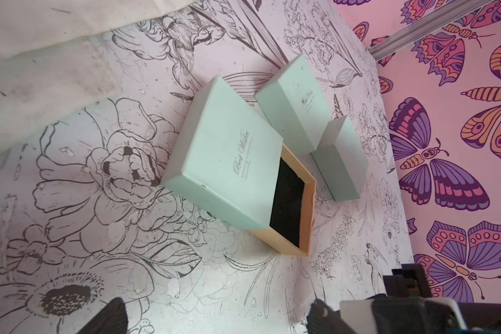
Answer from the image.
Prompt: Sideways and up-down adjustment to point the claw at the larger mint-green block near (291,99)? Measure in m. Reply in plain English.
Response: To aim the arm at the larger mint-green block near (291,99), jog it 0.084 meters to the right and 0.058 meters up.

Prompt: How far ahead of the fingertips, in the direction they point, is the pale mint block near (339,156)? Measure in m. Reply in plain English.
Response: The forward distance from the fingertips along the gripper's pointing direction to the pale mint block near (339,156) is 0.231 meters.

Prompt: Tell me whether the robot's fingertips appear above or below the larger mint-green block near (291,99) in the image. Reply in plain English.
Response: The robot's fingertips appear below the larger mint-green block near (291,99) in the image.

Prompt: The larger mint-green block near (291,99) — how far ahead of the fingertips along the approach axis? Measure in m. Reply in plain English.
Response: Moving straight along its axis, the tool tip reaches the level of the larger mint-green block near (291,99) after 0.205 meters.

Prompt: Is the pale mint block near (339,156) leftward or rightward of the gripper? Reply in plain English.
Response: To reach the pale mint block near (339,156), the hand has to go right.

